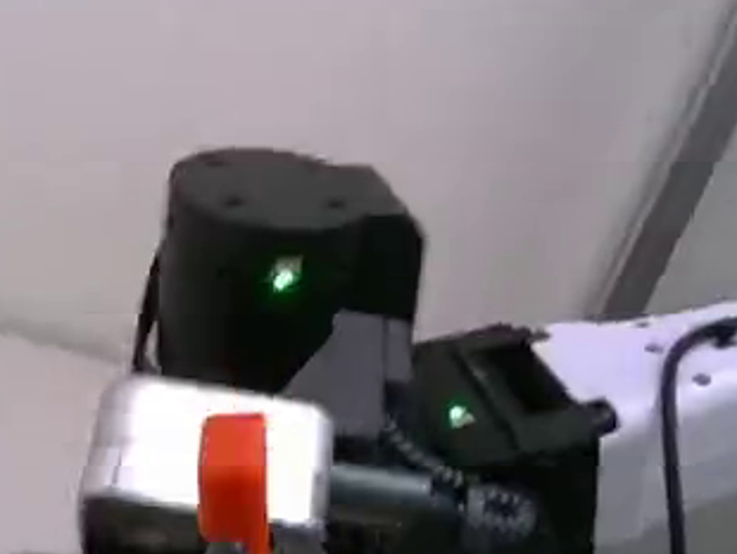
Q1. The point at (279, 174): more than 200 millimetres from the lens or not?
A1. Yep.

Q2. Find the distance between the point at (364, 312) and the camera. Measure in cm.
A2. 26.6 centimetres.

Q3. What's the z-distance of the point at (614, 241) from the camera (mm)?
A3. The camera is 965 millimetres from the point at (614, 241).

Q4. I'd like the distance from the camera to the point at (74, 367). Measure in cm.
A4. 95.8 centimetres from the camera.

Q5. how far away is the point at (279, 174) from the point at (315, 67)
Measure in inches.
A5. They're about 24.9 inches apart.

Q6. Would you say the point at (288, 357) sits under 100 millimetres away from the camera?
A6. Nope.

